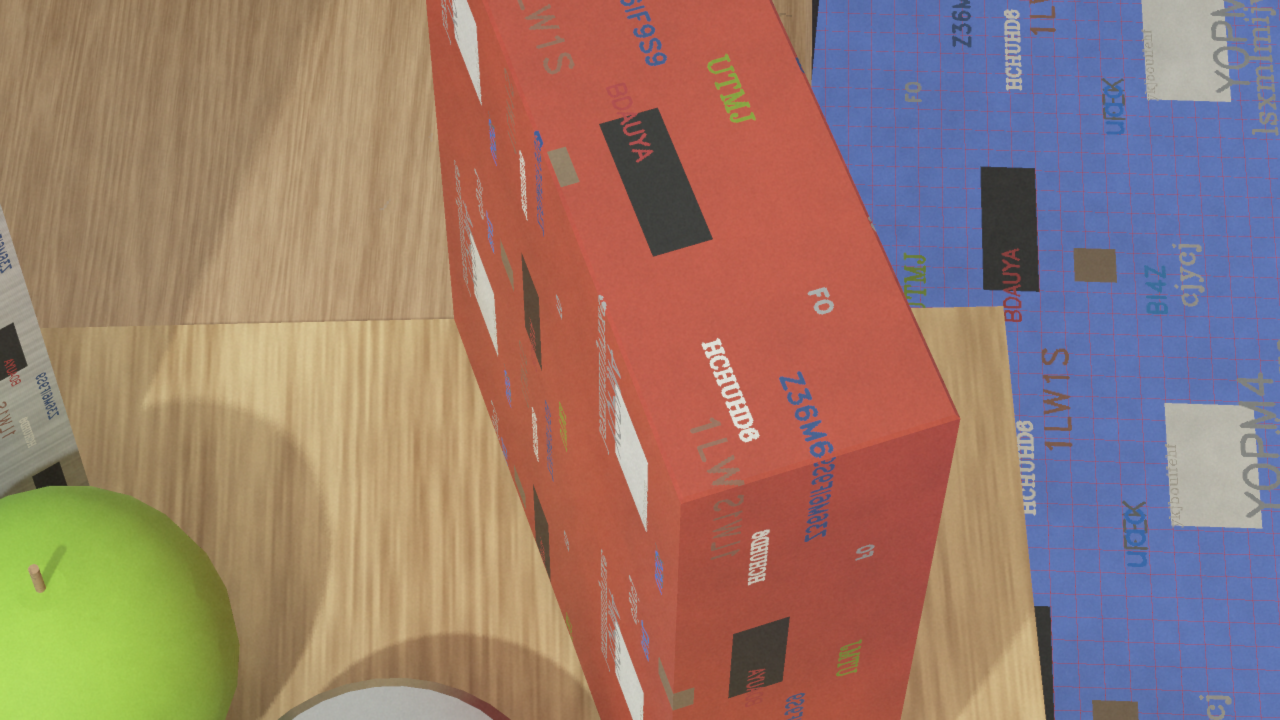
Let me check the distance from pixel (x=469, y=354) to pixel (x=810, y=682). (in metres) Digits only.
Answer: 0.19
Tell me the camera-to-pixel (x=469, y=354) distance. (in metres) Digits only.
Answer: 0.85
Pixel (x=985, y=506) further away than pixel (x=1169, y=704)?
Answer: No.
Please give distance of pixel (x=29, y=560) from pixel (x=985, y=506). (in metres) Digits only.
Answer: 0.25
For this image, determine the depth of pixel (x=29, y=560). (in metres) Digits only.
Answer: 0.74
